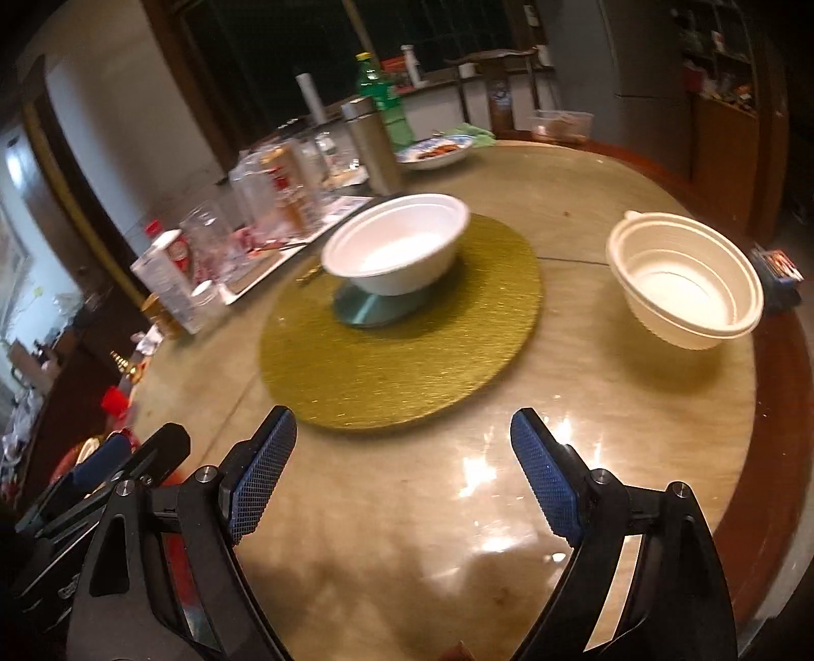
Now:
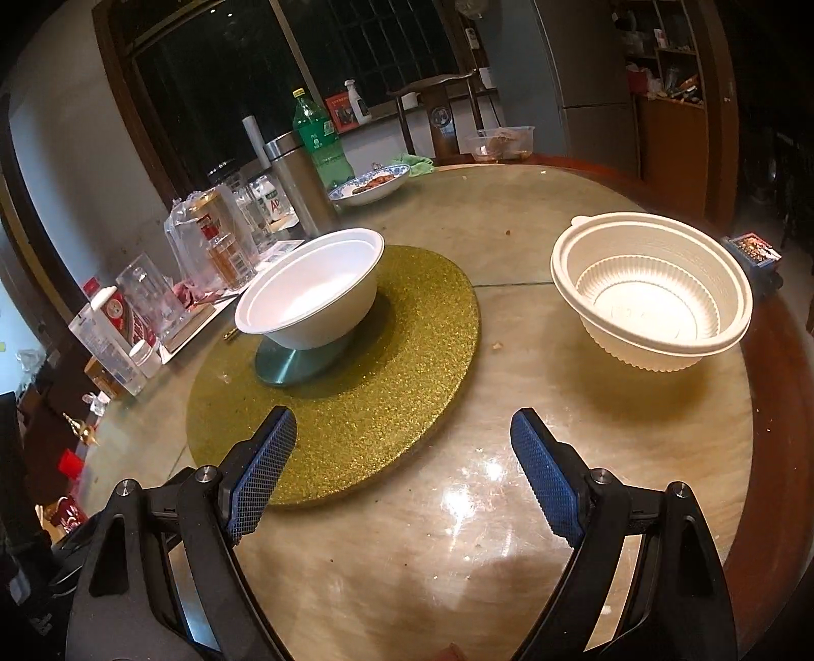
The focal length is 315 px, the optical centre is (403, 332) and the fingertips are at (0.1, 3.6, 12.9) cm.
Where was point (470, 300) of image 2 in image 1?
[535, 269]
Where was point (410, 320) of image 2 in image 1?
[482, 279]
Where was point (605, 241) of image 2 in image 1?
[652, 236]
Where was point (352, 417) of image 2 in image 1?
[432, 356]
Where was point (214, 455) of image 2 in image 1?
[290, 386]
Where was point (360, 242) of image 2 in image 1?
[442, 207]
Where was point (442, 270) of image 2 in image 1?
[511, 240]
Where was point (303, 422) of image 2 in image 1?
[383, 360]
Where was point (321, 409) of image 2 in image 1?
[401, 348]
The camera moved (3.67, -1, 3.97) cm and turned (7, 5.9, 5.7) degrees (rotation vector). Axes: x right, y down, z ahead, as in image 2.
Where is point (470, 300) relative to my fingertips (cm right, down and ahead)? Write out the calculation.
Match in image 1: (535, 269)
Lens distortion: too large to triangulate
Depth by eye ≈ 26.1 cm
Right of the camera ≈ 5.7 cm
Down from the camera ≈ -2.7 cm
Offset = (right, down, depth) − fingertips = (5.7, -2.7, 26.1) − (0.1, 3.6, 12.9) = (5.6, -6.3, 13.2) cm
Is that point where the fingertips would close? no
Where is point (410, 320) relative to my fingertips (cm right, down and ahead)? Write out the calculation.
Match in image 1: (482, 279)
Lens distortion: too large to triangulate
Depth by eye ≈ 26.7 cm
Right of the camera = (x − centre x) × depth / focal length = (410 − 403) × 26.7 / 315 = 0.6 cm
Down from the camera = (y − centre y) × depth / focal length = (320 − 332) × 26.7 / 315 = -1.0 cm
Offset = (right, down, depth) − fingertips = (0.6, -1.0, 26.7) − (0.1, 3.6, 12.9) = (0.5, -4.6, 13.8) cm
Is that point where the fingertips would close? no
